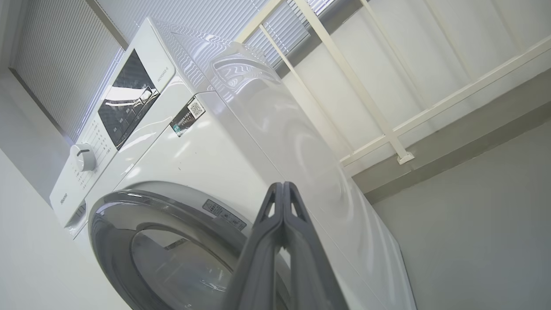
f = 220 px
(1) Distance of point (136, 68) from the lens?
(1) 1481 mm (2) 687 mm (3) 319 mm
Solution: (3)
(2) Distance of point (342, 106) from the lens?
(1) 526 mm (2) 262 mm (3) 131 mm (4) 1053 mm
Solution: (4)
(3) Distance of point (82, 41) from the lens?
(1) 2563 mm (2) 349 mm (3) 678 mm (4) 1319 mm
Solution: (4)
